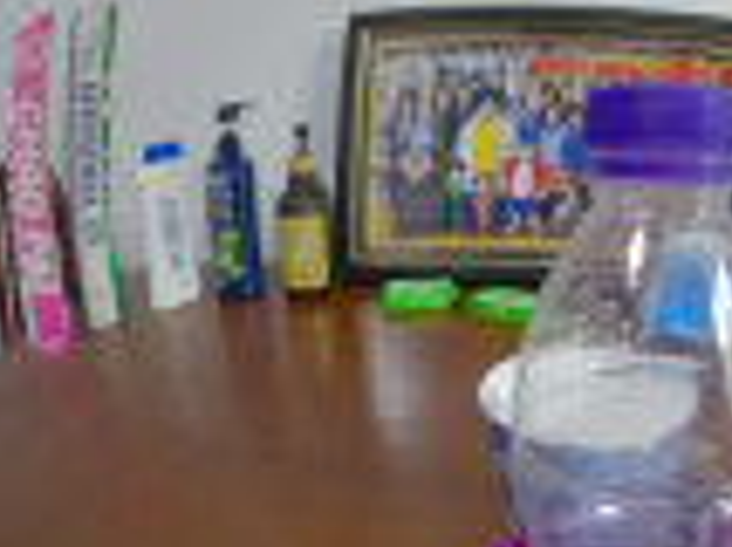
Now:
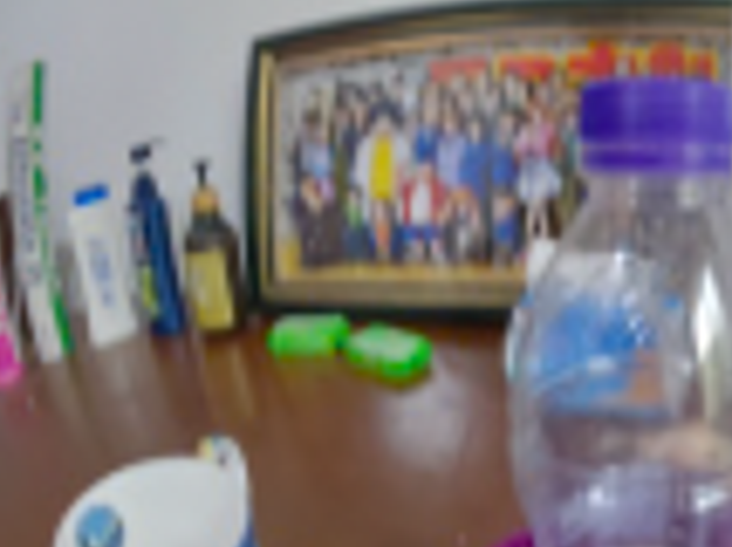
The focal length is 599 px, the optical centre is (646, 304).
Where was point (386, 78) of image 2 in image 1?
[488, 66]
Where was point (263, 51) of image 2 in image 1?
[362, 28]
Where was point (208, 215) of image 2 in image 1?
[306, 179]
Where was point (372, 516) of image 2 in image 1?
hidden
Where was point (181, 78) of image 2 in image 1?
[246, 47]
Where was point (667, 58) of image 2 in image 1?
out of view
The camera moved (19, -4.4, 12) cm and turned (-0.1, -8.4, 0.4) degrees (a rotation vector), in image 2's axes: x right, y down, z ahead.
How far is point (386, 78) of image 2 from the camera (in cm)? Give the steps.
Match in image 1: (488, 66)
Lens distortion: too large to triangulate
Depth by eye ~ 57.7 cm
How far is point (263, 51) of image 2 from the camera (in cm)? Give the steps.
Match in image 1: (362, 28)
Lens distortion: too large to triangulate
Depth by eye ~ 54.8 cm
